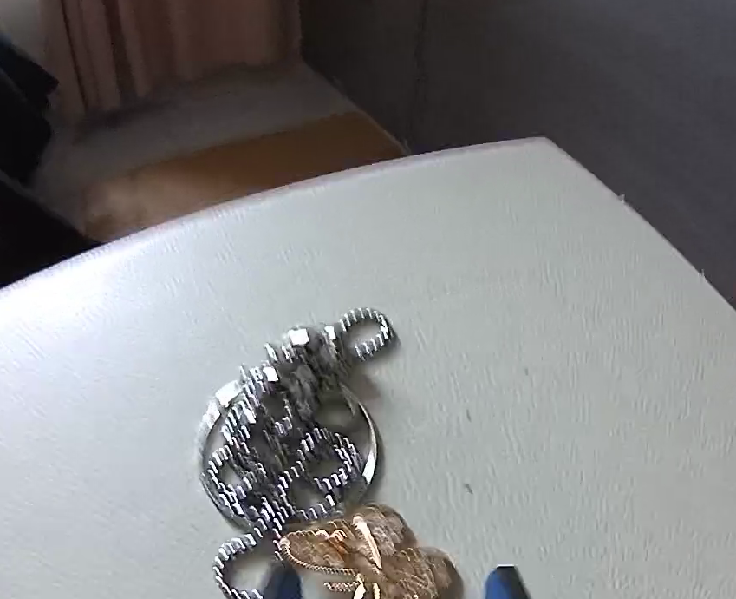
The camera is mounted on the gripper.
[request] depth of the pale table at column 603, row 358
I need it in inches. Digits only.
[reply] 6
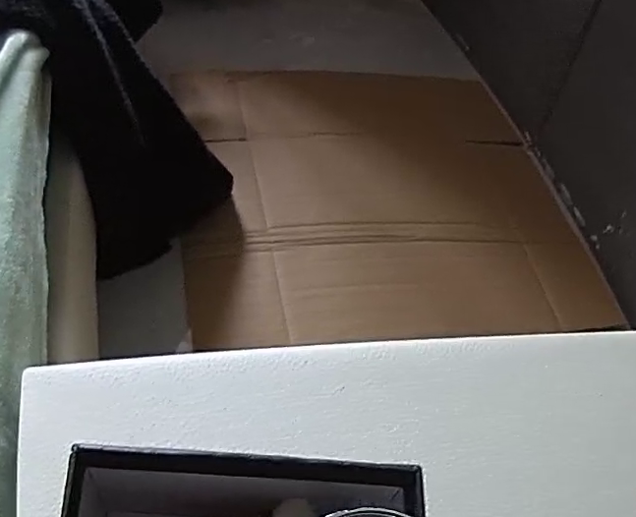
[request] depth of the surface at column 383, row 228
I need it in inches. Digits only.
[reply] 38
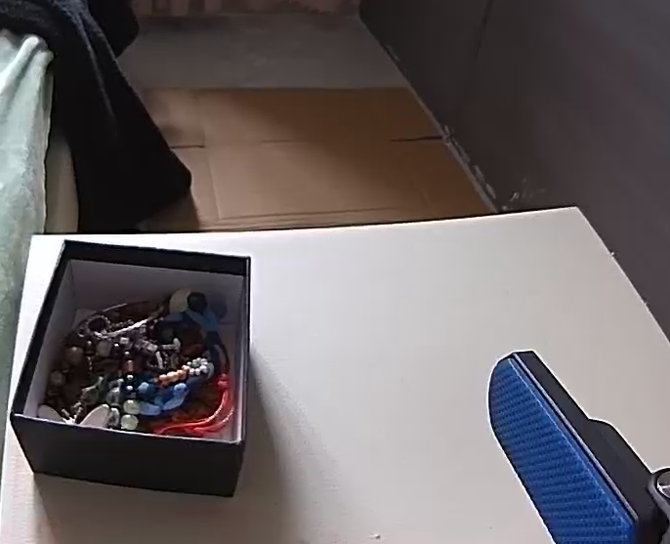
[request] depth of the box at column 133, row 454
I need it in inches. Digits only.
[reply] 10
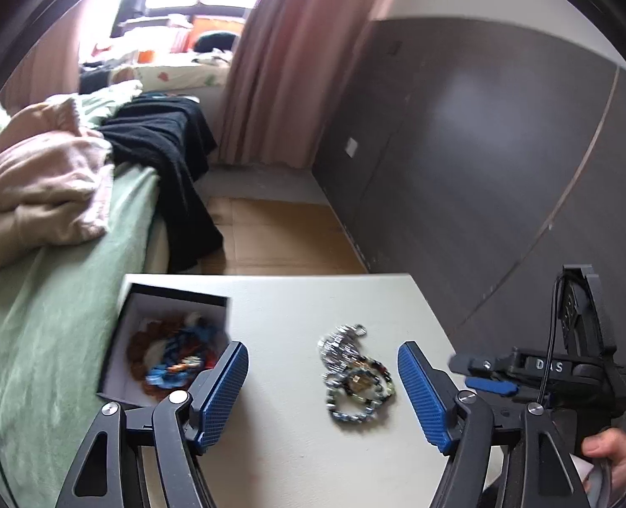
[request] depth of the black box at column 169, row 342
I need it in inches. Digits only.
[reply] 8
